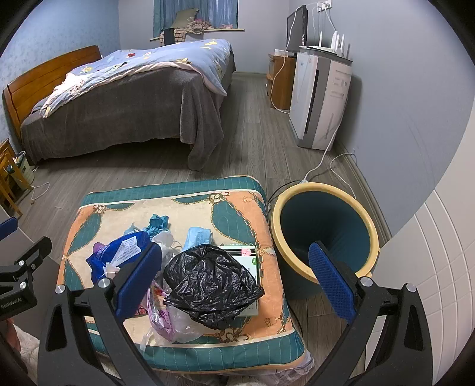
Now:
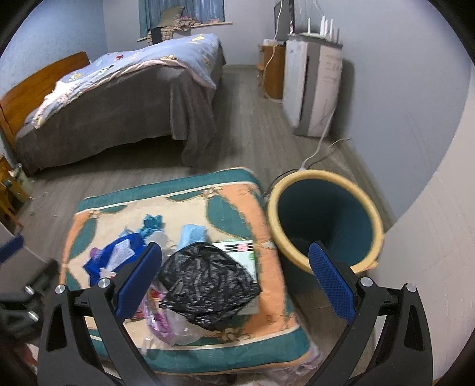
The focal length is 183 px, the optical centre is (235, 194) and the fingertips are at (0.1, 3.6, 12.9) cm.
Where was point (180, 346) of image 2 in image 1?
[179, 344]
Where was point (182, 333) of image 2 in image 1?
[183, 330]
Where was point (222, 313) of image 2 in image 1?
[225, 313]
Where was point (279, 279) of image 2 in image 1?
[278, 284]
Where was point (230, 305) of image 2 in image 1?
[233, 305]
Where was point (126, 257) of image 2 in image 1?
[132, 254]
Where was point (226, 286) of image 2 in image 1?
[230, 287]
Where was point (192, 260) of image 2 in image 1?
[198, 261]
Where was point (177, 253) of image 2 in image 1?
[183, 254]
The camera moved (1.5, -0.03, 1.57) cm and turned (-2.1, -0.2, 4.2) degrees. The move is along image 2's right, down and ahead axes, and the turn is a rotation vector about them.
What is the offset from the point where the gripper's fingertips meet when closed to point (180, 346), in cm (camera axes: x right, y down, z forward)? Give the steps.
Same point in image 1: (179, 344)
Lens distortion: too large to triangulate
Estimated depth ≈ 20.5 cm
Right of the camera ≈ -8.7 cm
Down from the camera ≈ 24.1 cm
From the fingertips = (right, down, depth) − fingertips = (-8.7, 24.1, 20.5) − (0.1, 3.6, 12.9) = (-8.8, 20.5, 7.6) cm
Between the fingers? no
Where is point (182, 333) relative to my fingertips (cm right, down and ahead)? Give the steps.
Same point in image 1: (183, 330)
Lens distortion: too large to triangulate
Estimated depth ≈ 19.6 cm
Right of the camera ≈ -7.5 cm
Down from the camera ≈ 19.6 cm
From the fingertips = (right, down, depth) − fingertips = (-7.5, 19.6, 19.6) − (0.1, 3.6, 12.9) = (-7.6, 16.0, 6.7) cm
Between the fingers? no
